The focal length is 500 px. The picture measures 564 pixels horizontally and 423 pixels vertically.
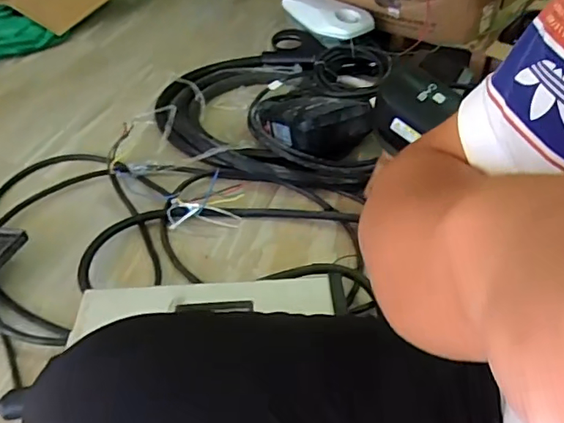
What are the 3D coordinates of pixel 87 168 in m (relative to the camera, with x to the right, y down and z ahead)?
(-0.499, -0.117, 1.383)

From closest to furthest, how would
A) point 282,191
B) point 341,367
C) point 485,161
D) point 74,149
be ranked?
1. point 485,161
2. point 341,367
3. point 282,191
4. point 74,149

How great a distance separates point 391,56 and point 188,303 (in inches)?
46.40

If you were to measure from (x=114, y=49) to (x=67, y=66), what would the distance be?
0.164 metres

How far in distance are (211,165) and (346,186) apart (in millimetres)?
363

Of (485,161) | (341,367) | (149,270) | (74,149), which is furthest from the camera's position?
(74,149)

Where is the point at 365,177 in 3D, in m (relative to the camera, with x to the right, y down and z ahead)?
(0.216, -0.088, 1.284)

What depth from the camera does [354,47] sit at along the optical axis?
1659mm

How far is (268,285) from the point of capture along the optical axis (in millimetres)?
866

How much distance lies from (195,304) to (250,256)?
289 mm

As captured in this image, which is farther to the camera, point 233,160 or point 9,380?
point 233,160

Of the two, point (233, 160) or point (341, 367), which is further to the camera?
point (233, 160)

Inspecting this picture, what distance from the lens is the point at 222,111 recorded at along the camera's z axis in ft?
5.233

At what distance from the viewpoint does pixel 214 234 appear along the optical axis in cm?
119.7

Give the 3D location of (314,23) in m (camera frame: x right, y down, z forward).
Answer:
(0.119, -0.686, 1.786)

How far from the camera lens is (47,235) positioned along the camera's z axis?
119.0 centimetres

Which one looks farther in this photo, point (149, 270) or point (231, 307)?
point (149, 270)

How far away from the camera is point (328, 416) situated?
0.385 meters

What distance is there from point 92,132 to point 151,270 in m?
0.624

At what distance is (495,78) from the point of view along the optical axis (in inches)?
10.27

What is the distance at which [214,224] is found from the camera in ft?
3.985

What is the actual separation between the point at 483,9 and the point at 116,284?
5.015 feet

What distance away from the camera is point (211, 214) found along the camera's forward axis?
1.215m
